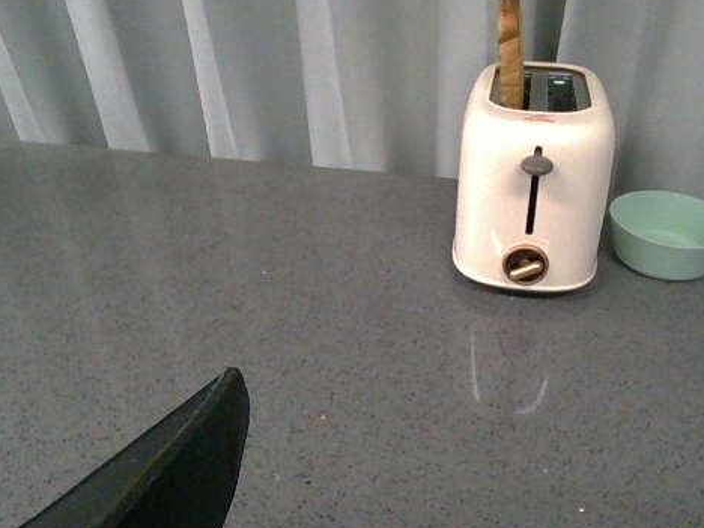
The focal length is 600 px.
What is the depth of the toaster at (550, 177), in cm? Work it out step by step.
True size ≈ 12.4 cm
Edges: (459, 170), (609, 183)
Apparent size = √((609 − 459)² + (183 − 170)²) = 151 px
Depth = focal length × true size / apparent size = 600 × 12.4 / 151 = 49.3 cm
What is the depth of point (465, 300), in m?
0.549
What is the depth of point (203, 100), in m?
0.774
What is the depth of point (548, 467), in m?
0.388
